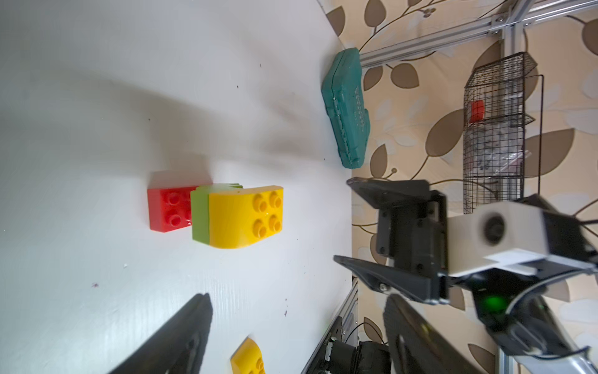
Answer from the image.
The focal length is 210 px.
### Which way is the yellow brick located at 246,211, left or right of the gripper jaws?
Left.

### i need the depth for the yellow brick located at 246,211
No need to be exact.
13 centimeters.

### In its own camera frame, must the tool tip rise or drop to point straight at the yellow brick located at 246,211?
Up.

